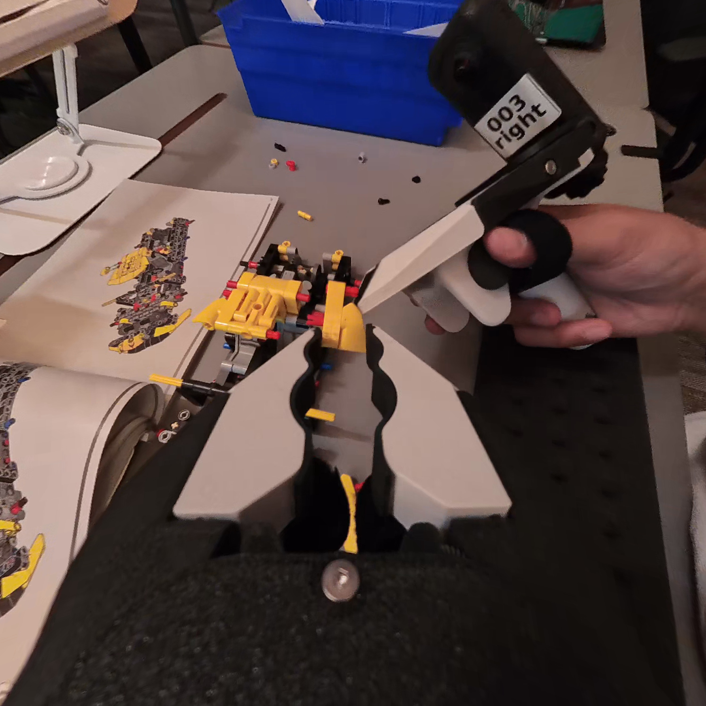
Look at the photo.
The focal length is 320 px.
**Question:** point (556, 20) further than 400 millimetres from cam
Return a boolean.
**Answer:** True

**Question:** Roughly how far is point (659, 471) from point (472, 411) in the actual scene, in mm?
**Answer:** 211 millimetres

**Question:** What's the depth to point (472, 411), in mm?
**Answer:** 88 millimetres

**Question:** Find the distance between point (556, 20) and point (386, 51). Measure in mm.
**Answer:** 546 millimetres

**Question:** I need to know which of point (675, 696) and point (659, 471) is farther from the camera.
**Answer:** Point (659, 471)

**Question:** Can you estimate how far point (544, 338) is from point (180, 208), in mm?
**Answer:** 369 millimetres

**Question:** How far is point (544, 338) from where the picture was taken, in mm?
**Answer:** 202 millimetres

